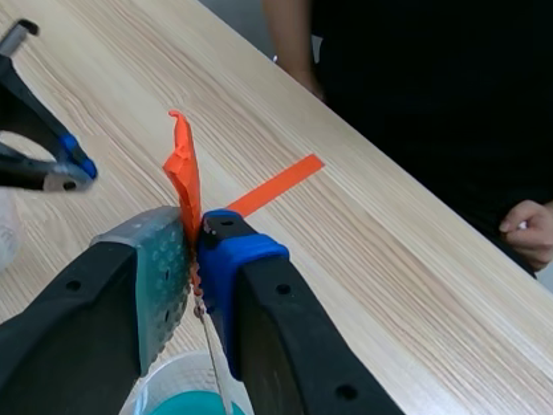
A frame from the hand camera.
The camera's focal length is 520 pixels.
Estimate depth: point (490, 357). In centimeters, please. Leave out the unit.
45.1
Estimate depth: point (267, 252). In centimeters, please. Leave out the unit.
10.2
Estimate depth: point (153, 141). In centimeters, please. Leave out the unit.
53.1
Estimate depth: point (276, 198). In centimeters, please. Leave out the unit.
51.2
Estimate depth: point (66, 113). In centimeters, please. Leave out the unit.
53.6
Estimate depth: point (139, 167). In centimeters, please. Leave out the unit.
50.9
